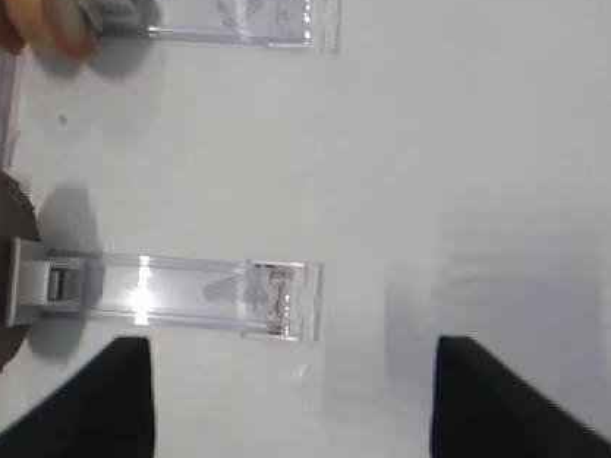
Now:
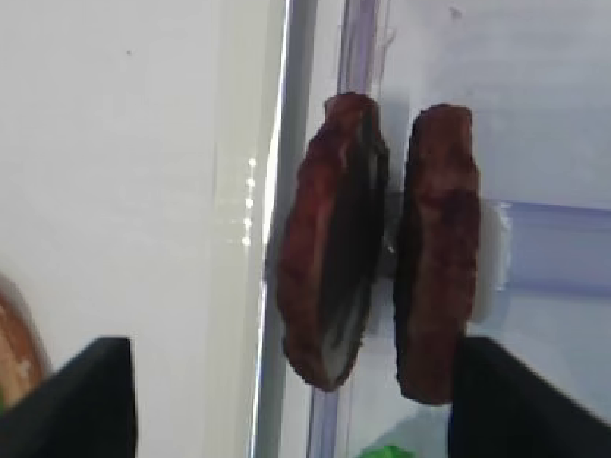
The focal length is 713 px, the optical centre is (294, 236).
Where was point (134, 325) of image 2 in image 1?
out of view
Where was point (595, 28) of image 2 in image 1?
[158, 130]
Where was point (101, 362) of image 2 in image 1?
on the gripper
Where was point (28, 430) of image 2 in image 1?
on the gripper
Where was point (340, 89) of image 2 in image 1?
out of view
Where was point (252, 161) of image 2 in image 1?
out of view
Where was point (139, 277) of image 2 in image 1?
out of view
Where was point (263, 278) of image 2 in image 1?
out of view
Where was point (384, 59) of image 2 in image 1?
[13, 150]
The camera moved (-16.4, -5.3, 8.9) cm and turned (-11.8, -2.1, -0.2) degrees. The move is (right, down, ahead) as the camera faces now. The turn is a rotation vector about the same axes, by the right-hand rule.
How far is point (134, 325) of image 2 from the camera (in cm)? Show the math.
Match in image 1: out of view, so can't triangulate
Estimated depth ≈ 28.5 cm
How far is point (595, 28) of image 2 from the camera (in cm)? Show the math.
Match in image 1: (158, 130)
Lens distortion: small
Without the rotation = (158, 130) rotated by (11.8, 2.1, 0.2) degrees = (179, -26)
Shift in x = 179 - 595 = -416 px
Pixels from centre = 179 - 294 = -115 px
Depth = (focal length × move right - pixels from centre × move ahead) / shift = (713 × (-16.4) - (-115) × 8.9) / (-416) = (-11693.2 - (-1023.5)) / (-416) = -10669.7 / (-416) = 25.6 cm
